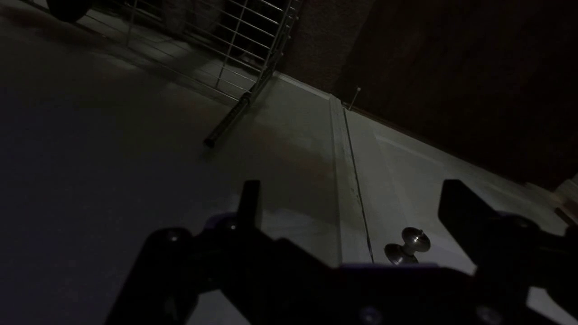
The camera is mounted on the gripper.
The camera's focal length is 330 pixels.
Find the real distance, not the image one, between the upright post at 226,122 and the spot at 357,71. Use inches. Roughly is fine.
36 in

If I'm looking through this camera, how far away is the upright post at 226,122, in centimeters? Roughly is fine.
72 cm

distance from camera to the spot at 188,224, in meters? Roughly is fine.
0.48 m

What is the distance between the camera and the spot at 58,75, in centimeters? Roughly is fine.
68 cm

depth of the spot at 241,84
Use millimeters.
1120 mm

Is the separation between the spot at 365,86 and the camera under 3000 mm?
yes

